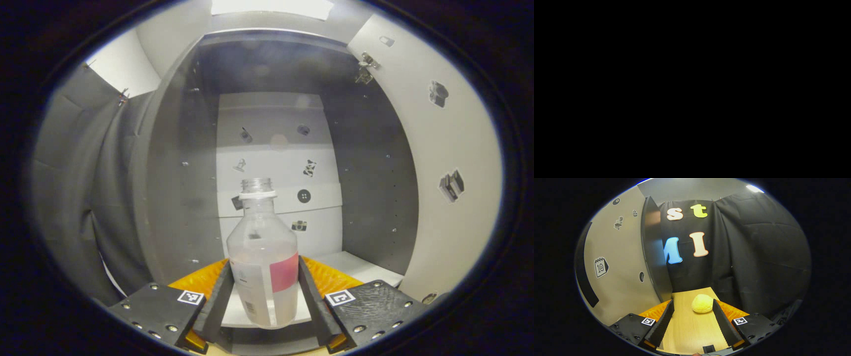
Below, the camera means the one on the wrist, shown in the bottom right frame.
Answer this for the image: the surface at (646,242) closer to the camera than the surface at (683,256)?
Answer: yes
does the surface at (757,295) exceed 37 inches in distance from the camera
Answer: no
Which would the camera see as farther away: the surface at (630,286) or the surface at (700,277)?
Answer: the surface at (700,277)
If I'm looking through this camera, how far away is the surface at (685,295)?
Answer: approximately 27.9 inches
